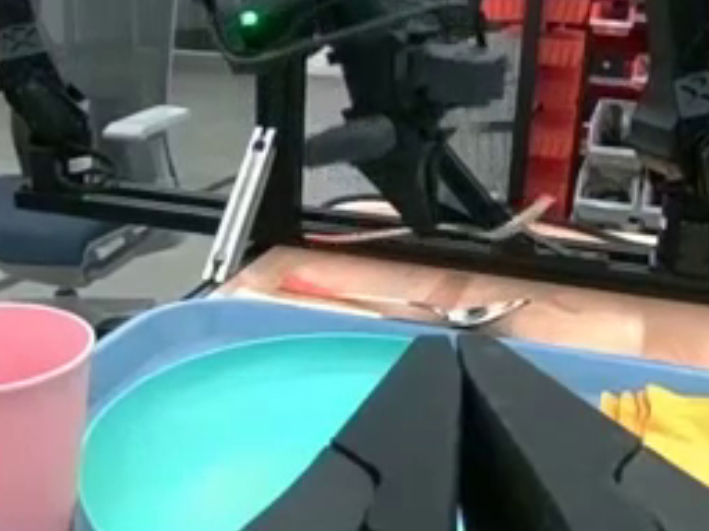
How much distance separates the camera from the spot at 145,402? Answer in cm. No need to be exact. That's 45 cm.
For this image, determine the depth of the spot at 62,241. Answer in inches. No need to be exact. Close to 75 in.
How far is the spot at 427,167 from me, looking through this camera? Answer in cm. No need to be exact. Close to 65 cm.
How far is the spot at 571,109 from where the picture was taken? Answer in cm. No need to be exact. Maybe 238 cm.
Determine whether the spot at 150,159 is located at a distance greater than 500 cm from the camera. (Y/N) N
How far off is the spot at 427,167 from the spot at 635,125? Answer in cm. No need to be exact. About 19 cm.
